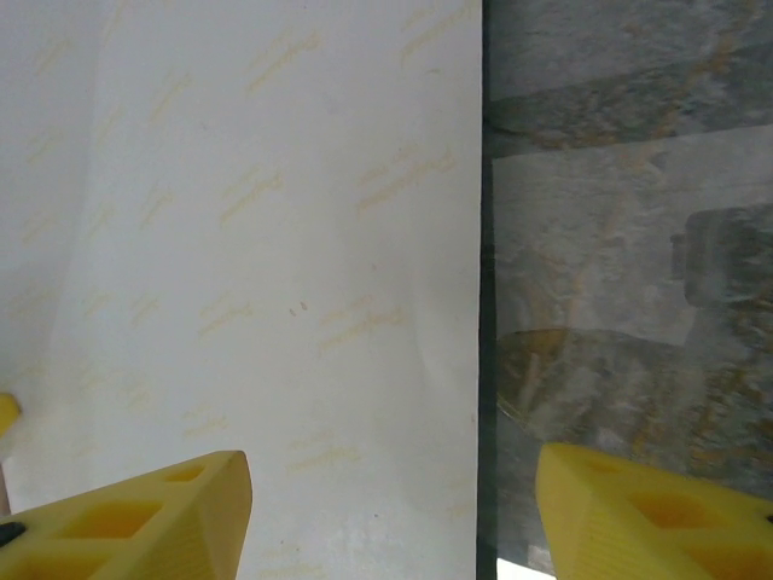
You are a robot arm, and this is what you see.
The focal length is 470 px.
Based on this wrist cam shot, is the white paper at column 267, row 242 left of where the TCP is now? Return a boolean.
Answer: True
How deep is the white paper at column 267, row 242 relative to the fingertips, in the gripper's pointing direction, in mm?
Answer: About 112 mm.
